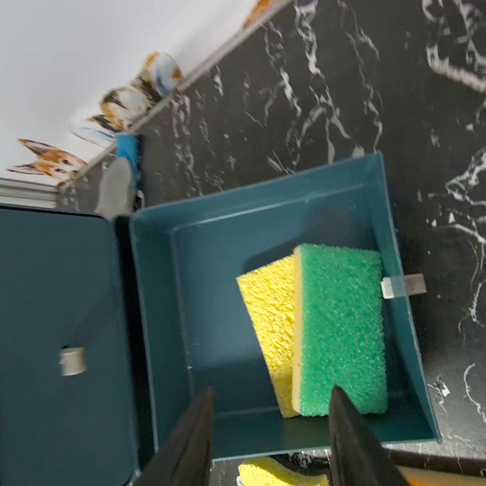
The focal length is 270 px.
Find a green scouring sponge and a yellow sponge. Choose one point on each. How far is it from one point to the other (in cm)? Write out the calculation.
Green scouring sponge: pixel (339, 326), depth: about 21.2 cm
Yellow sponge: pixel (266, 286), depth: about 23.7 cm
Gap in the image plane: about 6.3 cm
Depth gap = 23.7 - 21.2 = 2.5 cm
Total distance = sqrt(gap in the image plane^2 + depth gap^2) = sqrt(6.3^2 + 2.5^2) = 6.8 cm
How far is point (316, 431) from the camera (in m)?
0.208
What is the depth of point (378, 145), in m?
0.247
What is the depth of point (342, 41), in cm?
26.5
